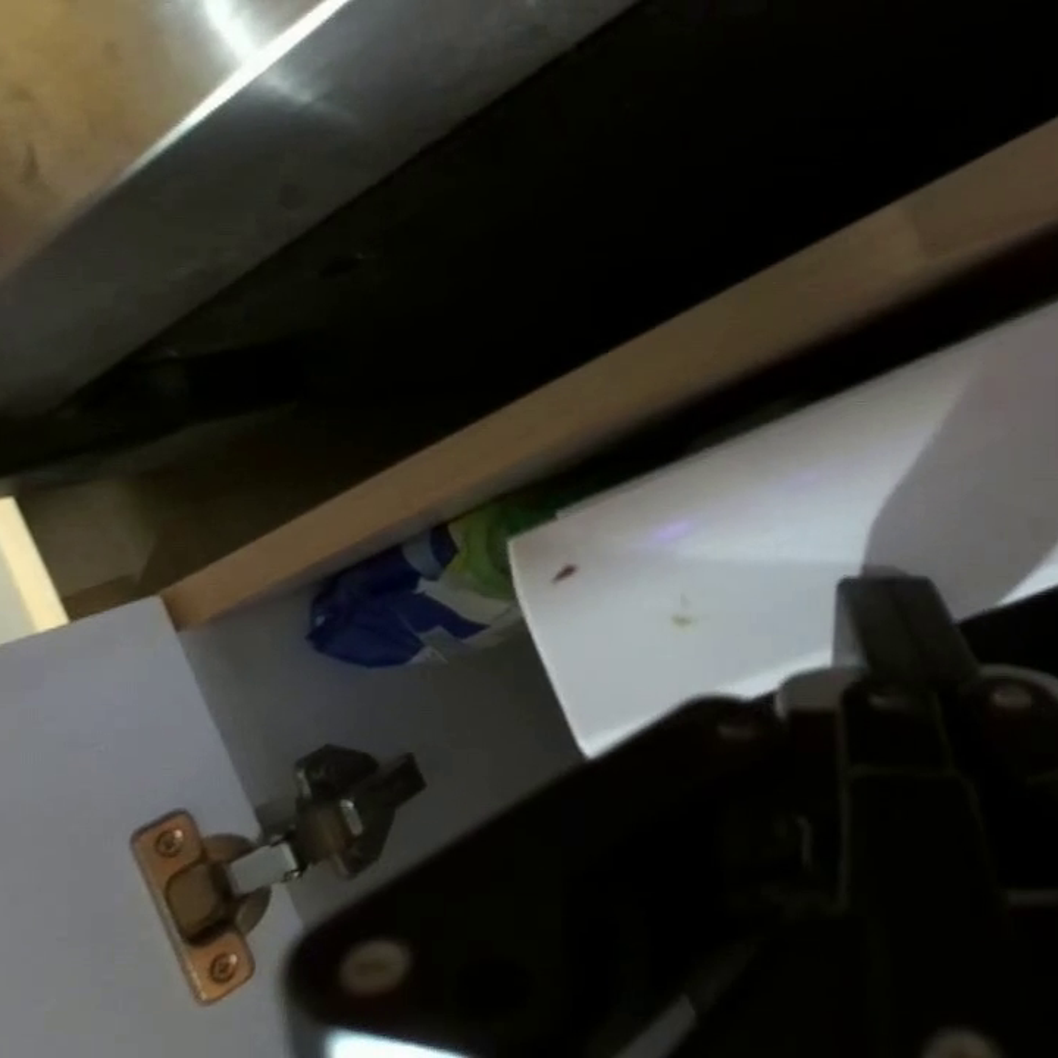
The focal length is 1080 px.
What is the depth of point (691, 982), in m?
0.114
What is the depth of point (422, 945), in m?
0.087
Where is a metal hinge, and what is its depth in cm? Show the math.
Pixel: (212, 876)
Endpoints: (163, 920), (391, 820)
Apparent size = √((391 - 163)² + (920 - 820)²) = 249 px
Actual size ≈ 9.2 cm
Distance from the camera = focal length × actual size / apparent size = 1080 × 9.2 / 249 = 39.9 cm
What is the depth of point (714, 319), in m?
0.280
